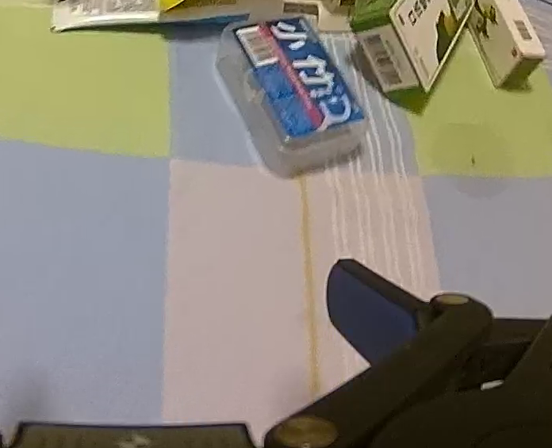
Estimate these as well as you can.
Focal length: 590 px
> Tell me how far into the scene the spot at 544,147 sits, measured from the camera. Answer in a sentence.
It's about 38.4 cm away.
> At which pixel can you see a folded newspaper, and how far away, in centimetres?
I don't see a folded newspaper.
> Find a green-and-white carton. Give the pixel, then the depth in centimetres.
415,22, 33.0 cm
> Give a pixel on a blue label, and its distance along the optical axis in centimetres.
297,89, 30.0 cm
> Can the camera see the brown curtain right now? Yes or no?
No.
